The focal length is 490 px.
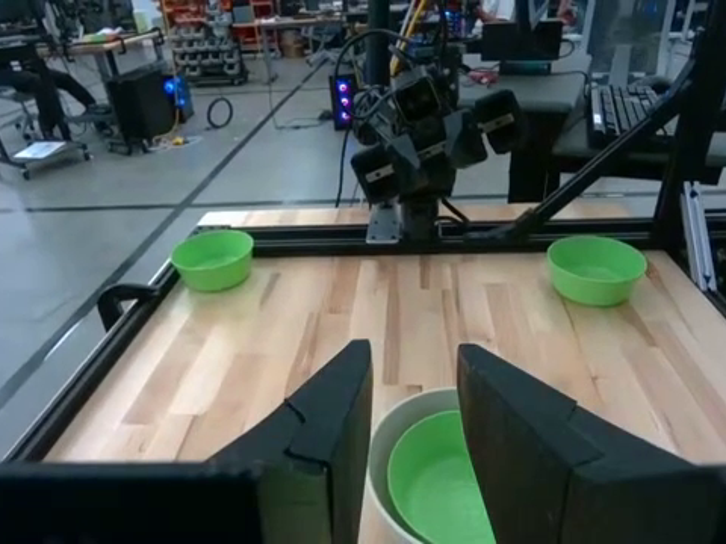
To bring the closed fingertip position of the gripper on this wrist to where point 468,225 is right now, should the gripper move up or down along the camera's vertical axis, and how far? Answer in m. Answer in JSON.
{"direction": "up", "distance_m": 0.103}

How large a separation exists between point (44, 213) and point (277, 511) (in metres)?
3.892

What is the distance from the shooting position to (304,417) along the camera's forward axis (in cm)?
7.1

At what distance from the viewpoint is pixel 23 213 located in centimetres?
329.4

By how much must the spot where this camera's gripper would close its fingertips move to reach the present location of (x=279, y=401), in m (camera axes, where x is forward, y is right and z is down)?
(0.439, -0.106, 0.124)

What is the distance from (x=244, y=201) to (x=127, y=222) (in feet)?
2.519

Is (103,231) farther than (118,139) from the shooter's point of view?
No

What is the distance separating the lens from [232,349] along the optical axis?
64.1 cm

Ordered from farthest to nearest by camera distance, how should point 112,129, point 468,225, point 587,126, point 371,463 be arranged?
point 112,129 > point 587,126 > point 468,225 > point 371,463

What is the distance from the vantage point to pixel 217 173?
139.48 inches

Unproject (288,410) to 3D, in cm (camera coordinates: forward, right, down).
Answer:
(7.2, -1.1, 2.0)

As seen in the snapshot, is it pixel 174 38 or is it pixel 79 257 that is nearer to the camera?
pixel 79 257

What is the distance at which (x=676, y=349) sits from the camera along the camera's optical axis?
1.914ft

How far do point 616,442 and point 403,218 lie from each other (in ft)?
2.555

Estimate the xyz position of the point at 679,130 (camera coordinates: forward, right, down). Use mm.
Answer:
(715, 469, -209)

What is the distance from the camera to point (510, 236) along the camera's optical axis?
32.16 inches

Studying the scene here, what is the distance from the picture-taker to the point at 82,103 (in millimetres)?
4063

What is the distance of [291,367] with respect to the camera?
0.599 meters

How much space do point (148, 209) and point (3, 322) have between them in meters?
1.266

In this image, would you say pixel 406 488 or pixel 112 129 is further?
pixel 112 129

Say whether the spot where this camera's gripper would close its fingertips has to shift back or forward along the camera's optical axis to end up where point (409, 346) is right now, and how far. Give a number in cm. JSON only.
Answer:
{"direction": "forward", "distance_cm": 51.2}

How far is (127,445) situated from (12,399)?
61.22 inches

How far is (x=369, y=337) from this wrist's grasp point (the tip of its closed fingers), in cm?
54.0

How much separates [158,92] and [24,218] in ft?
5.053

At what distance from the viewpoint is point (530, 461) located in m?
0.069

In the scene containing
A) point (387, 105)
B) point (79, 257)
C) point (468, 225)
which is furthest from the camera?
point (79, 257)

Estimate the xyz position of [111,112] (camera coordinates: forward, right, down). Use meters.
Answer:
(4.127, -2.110, -1.336)
